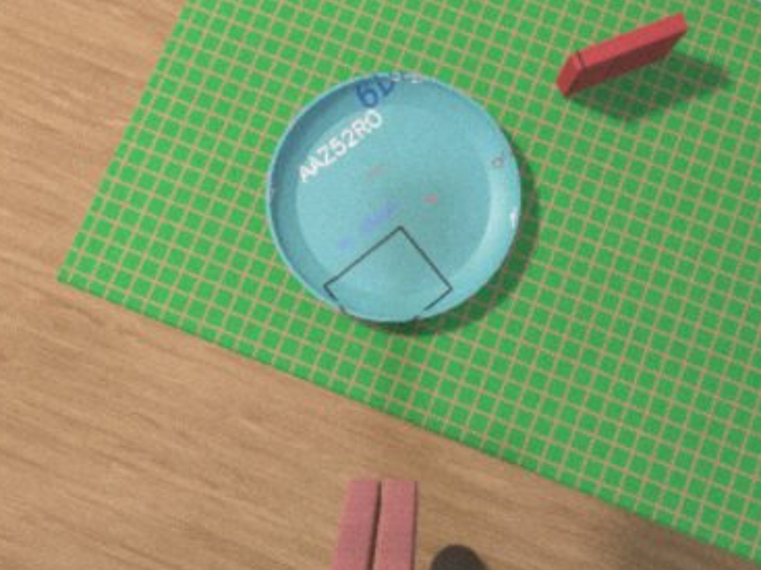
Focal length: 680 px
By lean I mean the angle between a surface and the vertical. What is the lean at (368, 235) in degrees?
90°
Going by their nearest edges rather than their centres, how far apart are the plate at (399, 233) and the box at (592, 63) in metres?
0.04 metres
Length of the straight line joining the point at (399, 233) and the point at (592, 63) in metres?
0.13 metres
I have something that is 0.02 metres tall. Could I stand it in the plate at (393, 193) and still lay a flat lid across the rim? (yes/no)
no
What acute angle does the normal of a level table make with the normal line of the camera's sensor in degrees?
6°
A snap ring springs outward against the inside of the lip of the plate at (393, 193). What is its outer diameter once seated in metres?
0.13 metres
